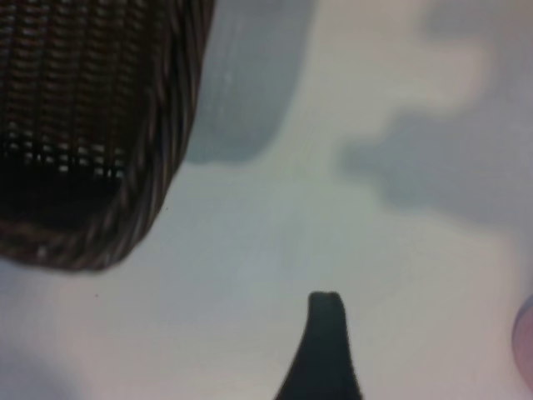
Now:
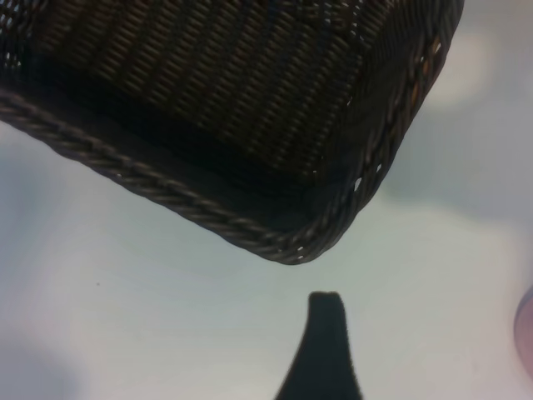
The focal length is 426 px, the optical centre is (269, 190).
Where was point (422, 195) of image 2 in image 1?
[420, 204]
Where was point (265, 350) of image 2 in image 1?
[264, 360]
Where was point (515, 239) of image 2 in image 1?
[512, 248]
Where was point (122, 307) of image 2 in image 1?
[120, 316]
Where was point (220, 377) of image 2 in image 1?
[218, 388]
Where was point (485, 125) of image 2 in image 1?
[481, 134]
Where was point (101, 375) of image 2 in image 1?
[99, 385]
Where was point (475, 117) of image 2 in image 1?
[471, 127]
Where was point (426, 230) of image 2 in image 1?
[424, 239]
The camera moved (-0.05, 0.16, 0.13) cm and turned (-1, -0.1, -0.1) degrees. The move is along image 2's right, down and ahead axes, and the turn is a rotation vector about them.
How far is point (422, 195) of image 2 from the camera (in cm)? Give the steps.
Same point in image 1: (420, 204)
Lens distortion: small
Without the rotation = (420, 204) rotated by (1, 0.1, 0.1) degrees = (421, 197)
Parallax in y = 197 − 195 = 2 px, too small to triangulate
Estimated depth ≈ 34.3 cm
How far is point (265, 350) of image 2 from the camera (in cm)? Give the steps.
Same point in image 1: (264, 360)
Lens distortion: small
Without the rotation = (264, 360) rotated by (1, 0.1, 0.1) degrees = (264, 351)
Parallax in x = 264 − 265 = -1 px, too small to triangulate
Estimated depth ≈ 32.8 cm
